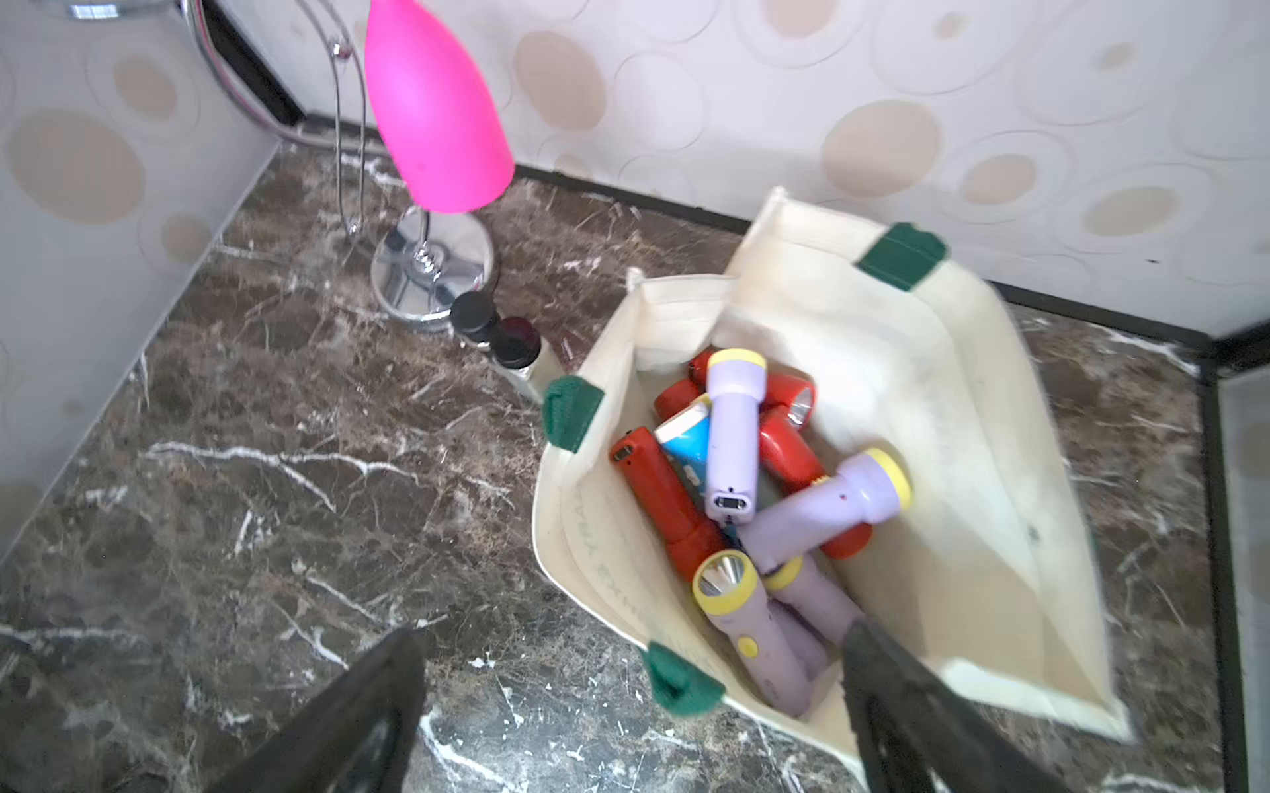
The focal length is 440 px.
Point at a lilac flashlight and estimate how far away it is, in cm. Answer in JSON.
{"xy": [738, 367], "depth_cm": 34.6}
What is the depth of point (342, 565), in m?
0.430
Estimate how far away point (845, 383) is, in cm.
36.1
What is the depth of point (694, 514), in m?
0.356
